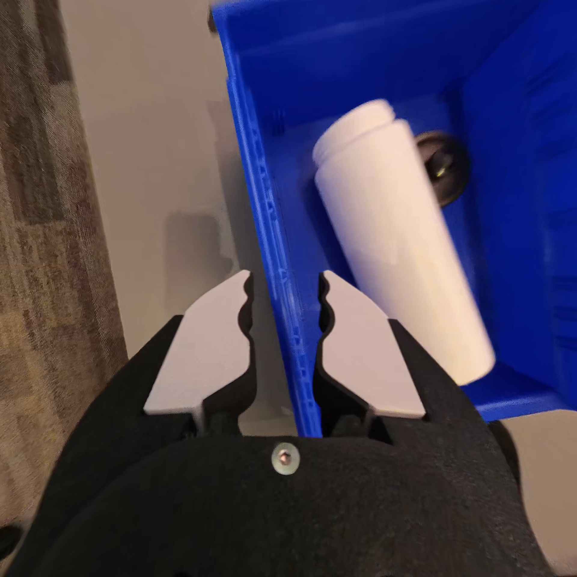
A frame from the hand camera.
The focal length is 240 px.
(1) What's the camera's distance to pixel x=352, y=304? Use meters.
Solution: Pixel x=352, y=304 sits about 0.101 m away.
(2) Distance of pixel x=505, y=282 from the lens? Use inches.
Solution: 8.6 in, roughly.
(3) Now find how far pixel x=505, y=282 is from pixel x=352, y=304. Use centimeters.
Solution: approx 20.5 cm
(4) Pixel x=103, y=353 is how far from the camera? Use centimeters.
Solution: Estimated at 100.9 cm.
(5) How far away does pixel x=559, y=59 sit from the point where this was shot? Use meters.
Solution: Estimated at 0.153 m.
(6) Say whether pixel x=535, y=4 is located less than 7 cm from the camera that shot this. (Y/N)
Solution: N
